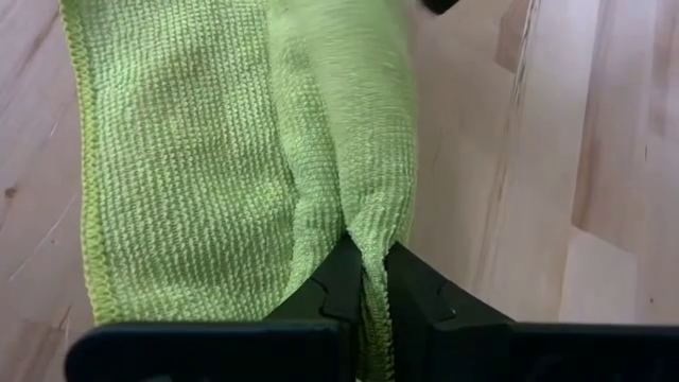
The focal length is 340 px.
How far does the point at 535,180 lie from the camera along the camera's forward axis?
11.8 cm

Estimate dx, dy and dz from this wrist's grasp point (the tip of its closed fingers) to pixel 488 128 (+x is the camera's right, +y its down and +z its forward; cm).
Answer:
(3.9, -4.1, 0.5)

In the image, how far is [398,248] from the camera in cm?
9.3

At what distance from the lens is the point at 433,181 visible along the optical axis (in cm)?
10.9

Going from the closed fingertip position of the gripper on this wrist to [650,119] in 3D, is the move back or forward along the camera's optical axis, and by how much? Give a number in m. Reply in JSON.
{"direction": "forward", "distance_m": 0.032}

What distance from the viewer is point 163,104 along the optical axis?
0.091m

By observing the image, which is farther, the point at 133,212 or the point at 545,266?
the point at 545,266

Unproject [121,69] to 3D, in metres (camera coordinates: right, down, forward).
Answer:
(-0.057, -0.032, 0.089)

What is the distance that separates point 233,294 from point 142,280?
0.073 feet

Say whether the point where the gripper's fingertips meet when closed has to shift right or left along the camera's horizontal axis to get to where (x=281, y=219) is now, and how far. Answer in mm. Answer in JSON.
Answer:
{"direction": "left", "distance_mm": 27}

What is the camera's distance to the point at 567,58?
13.0cm

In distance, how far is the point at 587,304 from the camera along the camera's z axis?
0.392 feet

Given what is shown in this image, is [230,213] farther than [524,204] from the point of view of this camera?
No

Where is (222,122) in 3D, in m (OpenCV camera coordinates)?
(-0.034, -0.020, 0.098)

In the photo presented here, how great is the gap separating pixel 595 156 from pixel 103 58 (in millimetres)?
164

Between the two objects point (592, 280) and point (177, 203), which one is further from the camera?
point (592, 280)

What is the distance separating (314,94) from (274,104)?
13mm

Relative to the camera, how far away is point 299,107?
10.1 cm

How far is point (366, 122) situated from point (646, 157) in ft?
0.406

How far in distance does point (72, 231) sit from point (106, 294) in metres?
0.017

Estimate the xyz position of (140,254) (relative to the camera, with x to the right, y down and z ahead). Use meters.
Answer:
(-0.049, 0.015, 0.083)

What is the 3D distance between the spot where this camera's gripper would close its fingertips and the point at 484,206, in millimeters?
39

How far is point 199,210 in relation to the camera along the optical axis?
0.295ft

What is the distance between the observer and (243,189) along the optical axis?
0.314 ft

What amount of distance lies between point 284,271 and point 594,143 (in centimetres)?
12.4
